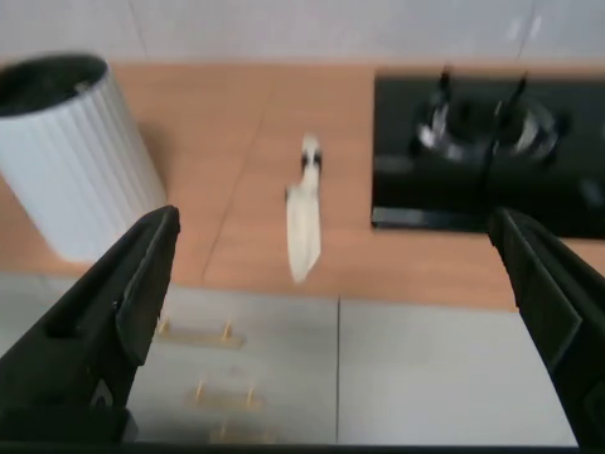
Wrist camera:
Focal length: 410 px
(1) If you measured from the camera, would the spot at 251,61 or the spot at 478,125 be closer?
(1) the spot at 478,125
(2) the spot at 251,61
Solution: (1) the spot at 478,125
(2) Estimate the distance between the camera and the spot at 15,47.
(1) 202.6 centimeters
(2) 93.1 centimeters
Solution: (2) 93.1 centimeters
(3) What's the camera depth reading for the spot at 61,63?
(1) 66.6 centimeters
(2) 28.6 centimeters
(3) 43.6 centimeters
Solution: (3) 43.6 centimeters
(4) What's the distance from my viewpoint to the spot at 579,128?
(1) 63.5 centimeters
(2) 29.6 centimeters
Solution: (1) 63.5 centimeters
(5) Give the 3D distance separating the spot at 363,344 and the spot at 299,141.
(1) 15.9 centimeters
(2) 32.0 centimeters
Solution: (2) 32.0 centimeters
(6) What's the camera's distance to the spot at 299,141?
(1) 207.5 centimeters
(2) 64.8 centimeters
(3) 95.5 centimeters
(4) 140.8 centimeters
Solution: (2) 64.8 centimeters
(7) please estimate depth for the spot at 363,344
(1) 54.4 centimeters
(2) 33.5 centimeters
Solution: (1) 54.4 centimeters
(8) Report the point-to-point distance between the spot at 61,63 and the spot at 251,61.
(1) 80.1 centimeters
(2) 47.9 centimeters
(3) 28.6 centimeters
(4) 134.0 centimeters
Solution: (2) 47.9 centimeters
